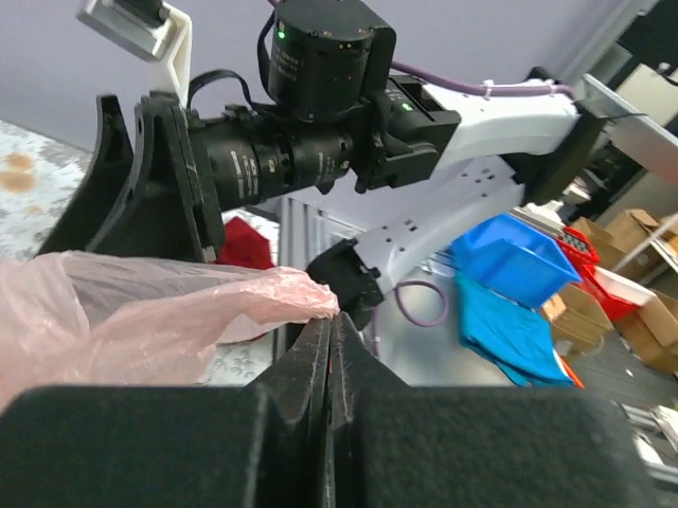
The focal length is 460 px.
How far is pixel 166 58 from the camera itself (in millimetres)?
237

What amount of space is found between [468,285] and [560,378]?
0.224 m

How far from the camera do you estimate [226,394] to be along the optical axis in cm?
3.4

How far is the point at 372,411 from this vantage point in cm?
3.3

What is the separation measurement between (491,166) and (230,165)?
13.33 inches

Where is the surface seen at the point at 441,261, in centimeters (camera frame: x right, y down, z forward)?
(20.4, 1.6, 91.2)

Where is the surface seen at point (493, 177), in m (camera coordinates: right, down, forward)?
(0.171, -0.085, 0.506)

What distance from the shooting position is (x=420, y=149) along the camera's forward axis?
12.72 inches

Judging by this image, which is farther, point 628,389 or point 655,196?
point 655,196

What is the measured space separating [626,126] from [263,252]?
0.453m

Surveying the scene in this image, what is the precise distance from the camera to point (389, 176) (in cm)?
32.9

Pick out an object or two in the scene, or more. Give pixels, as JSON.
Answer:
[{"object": "trash bag", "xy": [47, 328]}]

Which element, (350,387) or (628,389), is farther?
(628,389)

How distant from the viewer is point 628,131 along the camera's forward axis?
19.20 inches

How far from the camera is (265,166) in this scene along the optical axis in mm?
282

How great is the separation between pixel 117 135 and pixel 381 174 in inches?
6.94

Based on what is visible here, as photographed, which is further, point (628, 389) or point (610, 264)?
point (610, 264)

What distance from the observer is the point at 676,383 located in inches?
111.55
